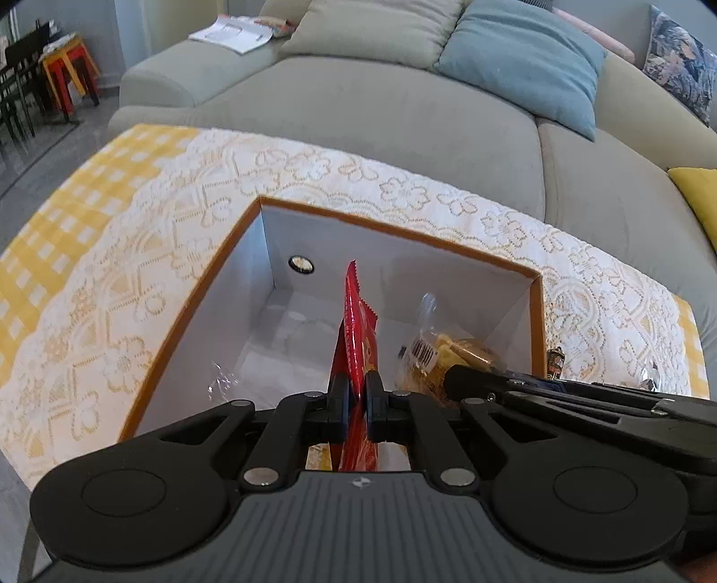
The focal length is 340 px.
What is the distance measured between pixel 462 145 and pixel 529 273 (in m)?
0.392

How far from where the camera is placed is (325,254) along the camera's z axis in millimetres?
255

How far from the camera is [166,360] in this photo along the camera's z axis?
0.519 feet

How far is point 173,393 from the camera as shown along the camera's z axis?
0.550 ft

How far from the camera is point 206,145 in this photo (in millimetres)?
447

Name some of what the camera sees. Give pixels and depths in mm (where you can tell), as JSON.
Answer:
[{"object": "open box", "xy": [393, 232], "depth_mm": 220}, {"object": "lace-covered table", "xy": [148, 277]}, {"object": "red packet", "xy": [356, 322]}]

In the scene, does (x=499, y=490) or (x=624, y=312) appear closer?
(x=499, y=490)

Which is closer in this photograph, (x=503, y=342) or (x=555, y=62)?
(x=503, y=342)

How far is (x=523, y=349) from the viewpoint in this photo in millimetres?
203

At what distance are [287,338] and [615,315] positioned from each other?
0.400 m

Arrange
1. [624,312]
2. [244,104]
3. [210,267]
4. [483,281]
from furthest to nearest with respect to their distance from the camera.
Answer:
[244,104], [624,312], [483,281], [210,267]

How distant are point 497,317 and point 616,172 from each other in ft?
2.054

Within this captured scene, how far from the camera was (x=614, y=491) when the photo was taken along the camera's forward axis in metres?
0.044

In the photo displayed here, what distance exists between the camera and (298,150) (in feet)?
1.463

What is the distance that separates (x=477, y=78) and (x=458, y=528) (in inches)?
33.72

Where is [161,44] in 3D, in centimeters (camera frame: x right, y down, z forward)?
(-132.1, -169.7, 142.8)

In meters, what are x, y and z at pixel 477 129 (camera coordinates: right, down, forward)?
(0.221, -0.320, 0.543)

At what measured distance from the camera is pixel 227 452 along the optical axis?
0.071 meters
